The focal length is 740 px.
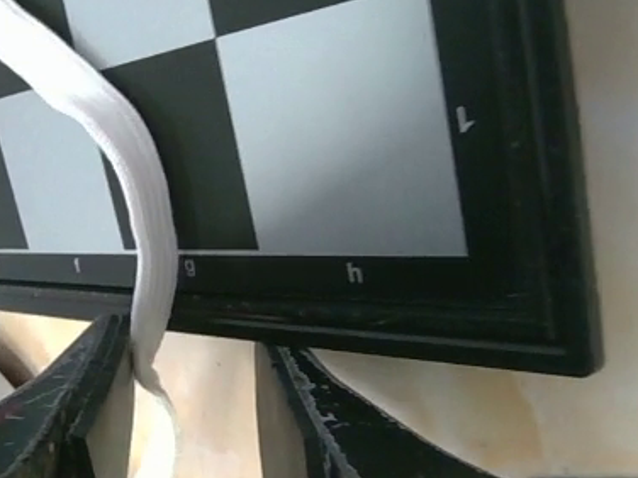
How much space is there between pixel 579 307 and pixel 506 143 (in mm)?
22

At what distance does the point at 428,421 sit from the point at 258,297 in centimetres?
4.0

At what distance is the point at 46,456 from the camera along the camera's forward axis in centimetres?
7.7

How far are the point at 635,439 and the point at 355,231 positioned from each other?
53 mm

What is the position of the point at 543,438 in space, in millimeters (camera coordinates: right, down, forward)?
(36, 33, 127)

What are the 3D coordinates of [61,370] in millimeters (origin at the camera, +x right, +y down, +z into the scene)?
(-38, 20, 105)

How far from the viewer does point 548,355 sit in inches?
3.84

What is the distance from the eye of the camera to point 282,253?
0.119 metres

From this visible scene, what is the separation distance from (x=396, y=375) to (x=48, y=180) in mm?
82

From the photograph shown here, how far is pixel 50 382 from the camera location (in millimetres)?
99

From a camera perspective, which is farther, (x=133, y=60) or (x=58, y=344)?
(x=58, y=344)

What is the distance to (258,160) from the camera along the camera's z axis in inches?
4.57

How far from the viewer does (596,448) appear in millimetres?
122

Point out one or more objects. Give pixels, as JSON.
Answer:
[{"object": "lace", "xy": [117, 139]}]

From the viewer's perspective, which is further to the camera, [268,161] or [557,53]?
[268,161]

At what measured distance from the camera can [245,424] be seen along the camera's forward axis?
170mm

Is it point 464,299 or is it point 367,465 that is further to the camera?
point 464,299

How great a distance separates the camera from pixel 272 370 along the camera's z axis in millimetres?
113
